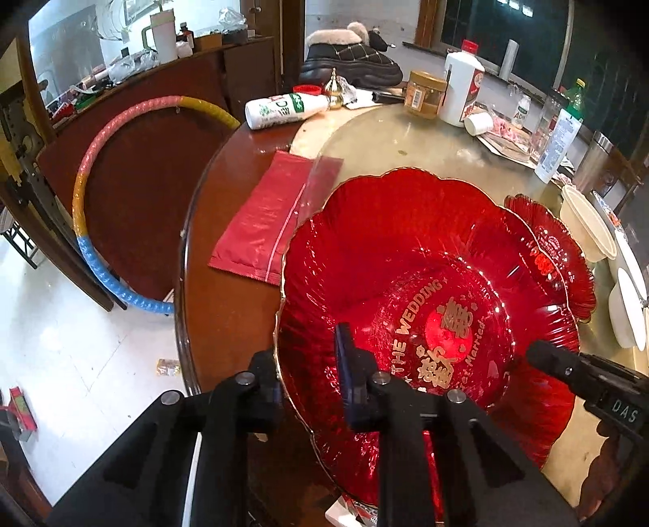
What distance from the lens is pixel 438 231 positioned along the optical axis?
16.4 cm

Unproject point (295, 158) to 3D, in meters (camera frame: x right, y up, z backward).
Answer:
(-0.020, 0.131, -0.286)

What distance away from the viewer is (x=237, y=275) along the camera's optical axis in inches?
8.19

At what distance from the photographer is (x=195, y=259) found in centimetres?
21.8

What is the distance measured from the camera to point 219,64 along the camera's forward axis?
2.645ft

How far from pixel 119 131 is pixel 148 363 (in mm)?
913

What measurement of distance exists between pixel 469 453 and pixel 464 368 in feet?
0.35

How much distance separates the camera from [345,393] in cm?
7.2

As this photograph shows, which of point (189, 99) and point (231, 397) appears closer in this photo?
point (231, 397)

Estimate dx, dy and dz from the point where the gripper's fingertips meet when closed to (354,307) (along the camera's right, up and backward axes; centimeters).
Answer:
(2.5, 1.0, -1.2)

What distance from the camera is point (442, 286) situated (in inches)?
6.20

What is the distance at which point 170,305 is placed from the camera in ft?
2.77

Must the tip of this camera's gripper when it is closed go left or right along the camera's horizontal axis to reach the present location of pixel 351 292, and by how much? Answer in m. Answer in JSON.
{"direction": "right", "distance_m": 0.023}

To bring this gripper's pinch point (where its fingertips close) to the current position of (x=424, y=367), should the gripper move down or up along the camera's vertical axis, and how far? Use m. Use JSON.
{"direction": "down", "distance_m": 0.025}

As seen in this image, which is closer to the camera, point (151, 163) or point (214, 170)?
point (214, 170)

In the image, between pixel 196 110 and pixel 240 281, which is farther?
pixel 196 110

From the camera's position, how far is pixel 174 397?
6.2 cm

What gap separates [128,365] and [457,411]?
119.9cm

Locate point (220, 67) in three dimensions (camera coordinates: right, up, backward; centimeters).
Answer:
(-42.0, 91.3, -82.4)

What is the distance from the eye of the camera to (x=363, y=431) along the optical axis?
6.3 cm

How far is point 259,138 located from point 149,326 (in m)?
0.98

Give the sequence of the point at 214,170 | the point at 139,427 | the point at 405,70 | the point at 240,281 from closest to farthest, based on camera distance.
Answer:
the point at 139,427, the point at 240,281, the point at 214,170, the point at 405,70

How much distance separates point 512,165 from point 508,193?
11.9cm

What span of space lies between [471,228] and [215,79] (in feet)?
3.96

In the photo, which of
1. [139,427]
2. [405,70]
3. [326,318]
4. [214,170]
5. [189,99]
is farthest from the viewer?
[405,70]

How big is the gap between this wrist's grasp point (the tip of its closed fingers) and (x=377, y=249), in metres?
0.06

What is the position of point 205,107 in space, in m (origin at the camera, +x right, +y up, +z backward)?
(-0.432, 0.644, -0.803)
